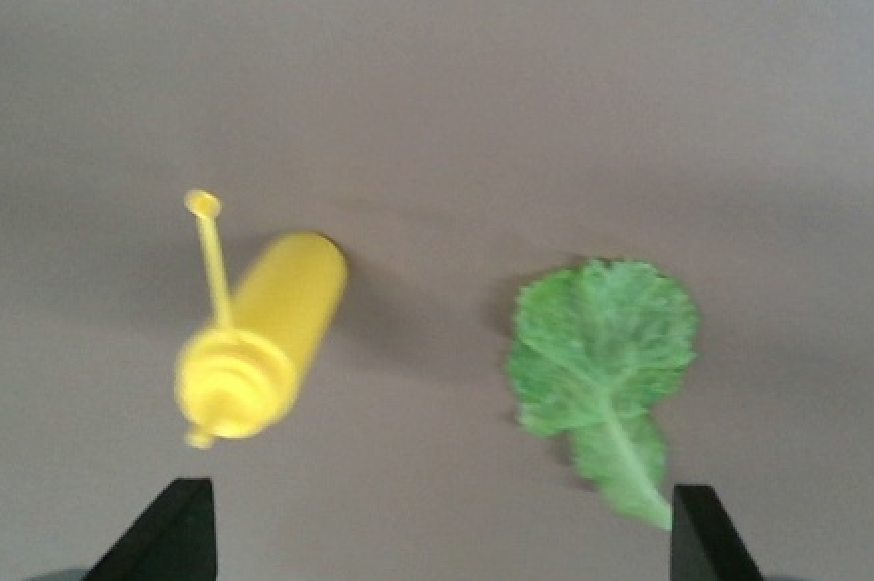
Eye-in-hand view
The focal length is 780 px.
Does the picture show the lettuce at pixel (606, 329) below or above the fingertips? Above.
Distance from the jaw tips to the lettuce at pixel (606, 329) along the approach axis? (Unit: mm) ~288 mm.
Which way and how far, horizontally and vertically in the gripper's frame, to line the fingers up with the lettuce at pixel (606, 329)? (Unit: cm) Right by 7.5 cm and down by 3.9 cm.
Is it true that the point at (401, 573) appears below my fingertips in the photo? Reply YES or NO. YES.
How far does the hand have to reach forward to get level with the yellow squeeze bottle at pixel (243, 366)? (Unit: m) ~0.151 m.
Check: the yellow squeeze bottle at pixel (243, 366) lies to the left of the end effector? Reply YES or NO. YES.
